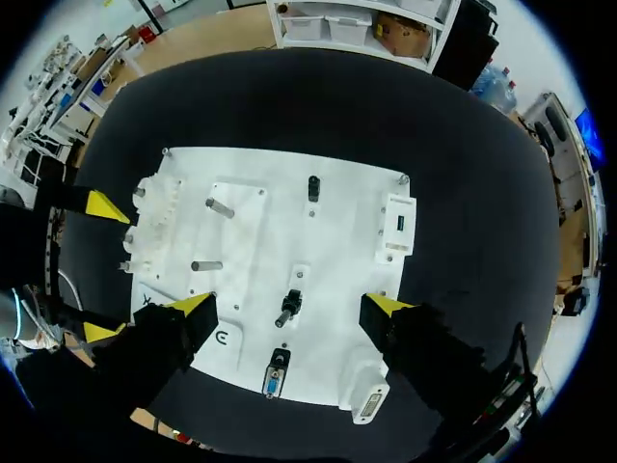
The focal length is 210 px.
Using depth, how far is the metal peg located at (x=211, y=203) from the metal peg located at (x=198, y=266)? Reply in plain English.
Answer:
Looks like 5.0 centimeters.
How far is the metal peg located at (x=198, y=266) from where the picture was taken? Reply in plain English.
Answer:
It's 13.9 centimeters away.
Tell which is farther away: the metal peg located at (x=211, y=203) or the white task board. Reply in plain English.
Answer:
I think the white task board.
